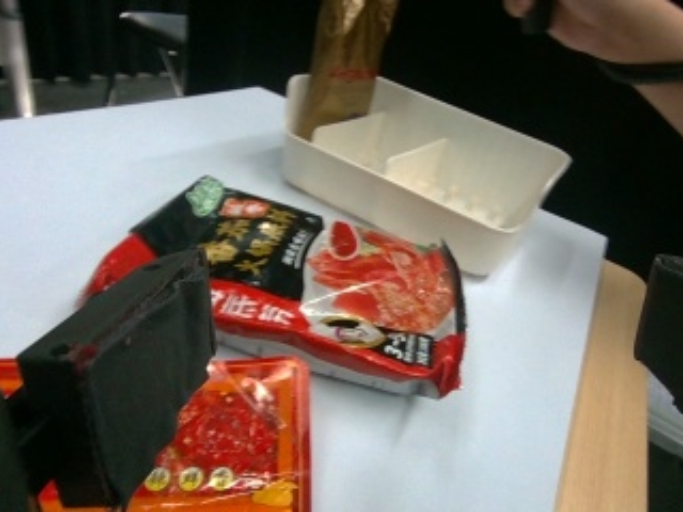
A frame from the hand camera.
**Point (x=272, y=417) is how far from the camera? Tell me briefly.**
Around 8.2 inches.

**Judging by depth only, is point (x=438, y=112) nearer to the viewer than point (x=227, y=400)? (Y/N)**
N.

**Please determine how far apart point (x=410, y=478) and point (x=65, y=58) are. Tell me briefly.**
~98.3 inches

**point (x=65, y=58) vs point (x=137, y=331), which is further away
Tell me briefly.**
It's point (x=65, y=58).

